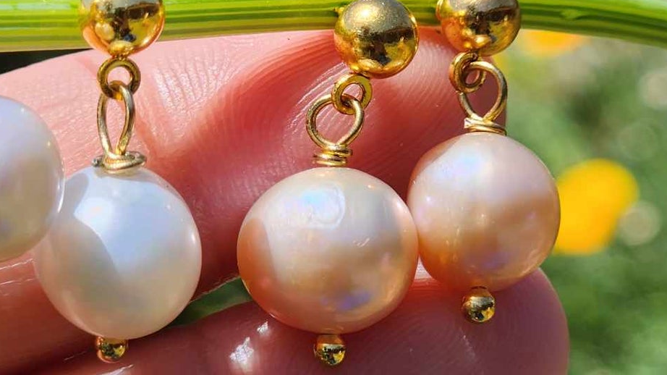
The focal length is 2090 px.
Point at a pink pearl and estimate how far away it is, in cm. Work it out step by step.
Pixel: (328, 250)
Opposite edges: (239, 256), (417, 245)
Apparent size = sqrt((417 - 239)**2 + (256 - 245)**2) = 178 px
Actual size ~ 1.2 cm
Distance = focal length * actual size / apparent size = 2090 * 1.2 / 178 = 14.1 cm
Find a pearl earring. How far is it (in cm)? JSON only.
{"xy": [120, 197], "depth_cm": 13.2}
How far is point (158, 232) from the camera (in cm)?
13.2
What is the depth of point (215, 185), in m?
0.15
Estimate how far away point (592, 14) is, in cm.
13.7
